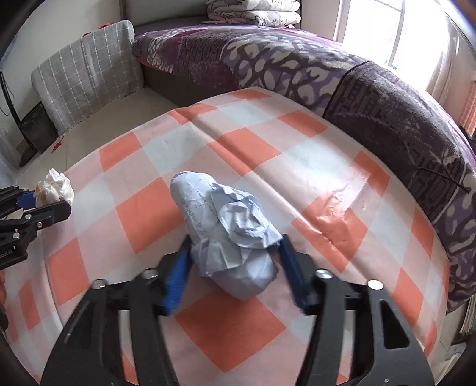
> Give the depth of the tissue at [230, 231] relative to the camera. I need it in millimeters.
95
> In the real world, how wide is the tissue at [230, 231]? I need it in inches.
1.9
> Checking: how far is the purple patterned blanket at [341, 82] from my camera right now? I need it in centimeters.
21.6
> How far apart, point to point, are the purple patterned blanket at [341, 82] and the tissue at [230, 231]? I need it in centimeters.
28.4
